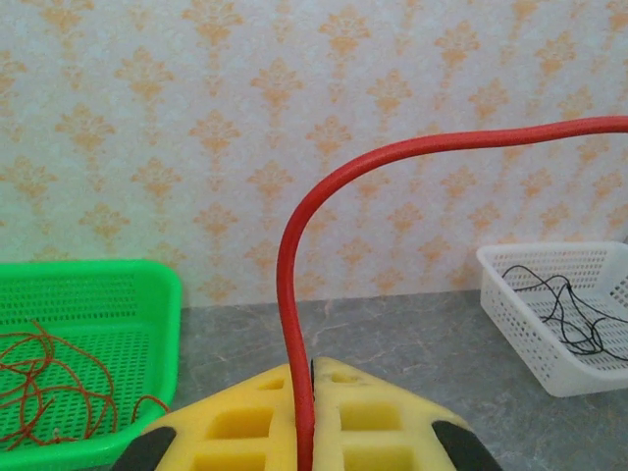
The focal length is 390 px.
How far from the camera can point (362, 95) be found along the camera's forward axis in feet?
1.55

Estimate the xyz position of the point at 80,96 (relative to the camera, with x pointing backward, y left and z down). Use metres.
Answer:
(-0.410, 0.245, -0.150)

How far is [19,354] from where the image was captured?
497 millimetres

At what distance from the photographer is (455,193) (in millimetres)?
591

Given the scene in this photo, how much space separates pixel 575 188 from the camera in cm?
63.8

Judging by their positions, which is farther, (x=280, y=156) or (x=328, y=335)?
(x=328, y=335)

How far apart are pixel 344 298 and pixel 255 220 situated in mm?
223

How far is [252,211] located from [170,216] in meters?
0.11

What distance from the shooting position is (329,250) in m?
0.60

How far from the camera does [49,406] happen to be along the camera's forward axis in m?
0.45

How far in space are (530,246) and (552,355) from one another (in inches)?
9.39

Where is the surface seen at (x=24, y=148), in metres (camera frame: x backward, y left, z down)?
(-0.428, 0.319, -0.098)

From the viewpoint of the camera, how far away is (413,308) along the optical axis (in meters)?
0.67

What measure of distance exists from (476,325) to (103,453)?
560 mm

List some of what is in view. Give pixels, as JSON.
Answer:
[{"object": "red wire", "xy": [290, 246]}]

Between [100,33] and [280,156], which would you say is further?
[280,156]

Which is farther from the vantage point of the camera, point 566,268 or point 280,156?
point 566,268

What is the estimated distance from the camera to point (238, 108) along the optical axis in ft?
1.48
